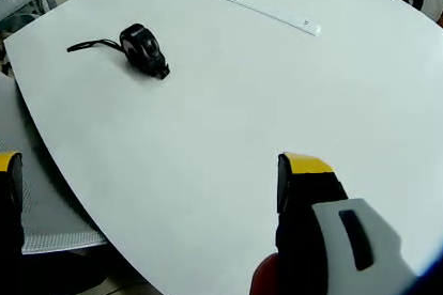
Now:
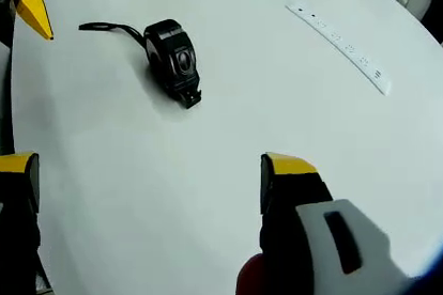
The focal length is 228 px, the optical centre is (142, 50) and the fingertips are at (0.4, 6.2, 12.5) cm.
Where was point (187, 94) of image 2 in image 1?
[160, 70]
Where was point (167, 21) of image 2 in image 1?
[134, 25]
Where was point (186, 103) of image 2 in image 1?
[160, 76]
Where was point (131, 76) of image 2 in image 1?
[116, 71]
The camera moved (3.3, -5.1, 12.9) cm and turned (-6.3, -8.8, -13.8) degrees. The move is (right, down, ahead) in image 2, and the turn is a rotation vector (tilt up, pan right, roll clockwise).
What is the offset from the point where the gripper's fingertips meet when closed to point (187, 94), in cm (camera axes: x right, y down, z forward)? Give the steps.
In image 1: (160, 70)
Lens distortion: small
Without the rotation = (160, 70) rotated by (6.3, 8.8, 13.8) degrees = (193, 53)
Disparity in y = 53 - 94 = -41 px
Pixels from centre = 53 - 50 = 3 px
Depth = (focal length · move down - pixels from centre · move ahead) / disparity = (228 · (-5.1) - 3 · 12.9) / (-41) = (-1162.8 - 38.7) / (-41) = -1201.5 / (-41) = 29.3 cm
Right of the camera ≈ 6.0 cm
Down from the camera ≈ 5.8 cm
Offset = (right, down, depth) - fingertips = (6.0, 5.8, 29.3) - (0.4, 6.2, 12.5) = (5.6, -0.4, 16.8) cm
Would the fingertips close on that exact spot? no
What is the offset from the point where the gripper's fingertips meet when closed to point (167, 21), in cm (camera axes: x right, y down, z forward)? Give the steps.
In image 1: (134, 25)
Lens distortion: small
Without the rotation = (134, 25) rotated by (6.3, 8.8, 13.8) degrees = (178, 2)
Disparity in y = 2 - 21 = -19 px
Pixels from centre = 2 - 50 = -48 px
Depth = (focal length · move down - pixels from centre · move ahead) / disparity = (228 · (-5.1) - (-48) · 12.9) / (-19) = (-1162.8 - (-619.2)) / (-19) = -543.6 / (-19) = 28.6 cm
Right of the camera = (x - centre x) · depth / focal length = (167 - 142) · 28.6 / 228 = 3.1 cm
Down from the camera = (y - centre y) · depth / focal length = (21 - 50) · 28.6 / 228 = -3.6 cm
Offset = (right, down, depth) - fingertips = (3.1, -3.6, 28.6) - (0.4, 6.2, 12.5) = (2.7, -9.8, 16.1) cm
Would the fingertips close on that exact spot? no
